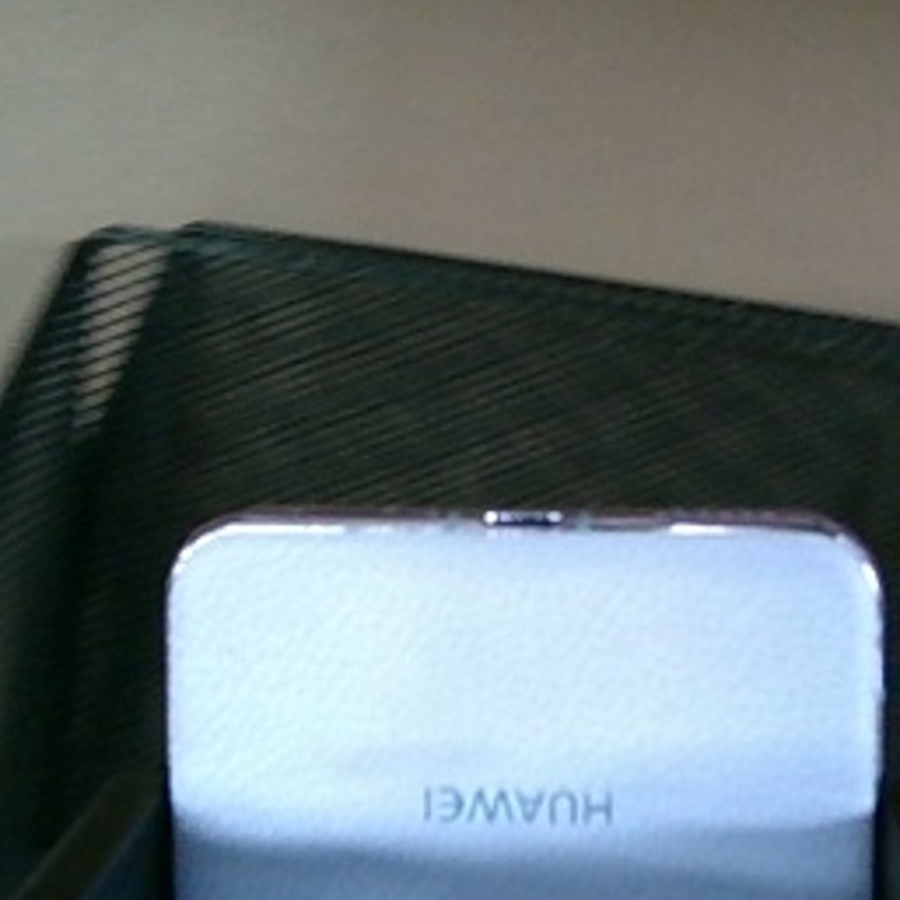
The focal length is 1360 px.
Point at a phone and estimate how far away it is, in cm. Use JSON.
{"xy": [523, 782], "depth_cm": 14.1}
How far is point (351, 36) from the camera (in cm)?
34.3
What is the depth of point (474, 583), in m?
0.142
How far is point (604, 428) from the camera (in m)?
0.352
